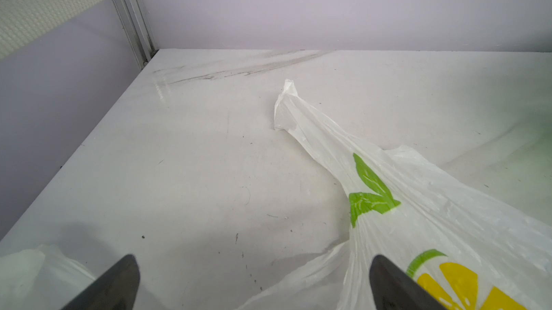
The plastic bag near (x=517, y=267) lies at roughly 6.0 inches from the camera.
Taken left-right from the claw, the plastic bag near (x=517, y=267) is located 6.8 inches right.
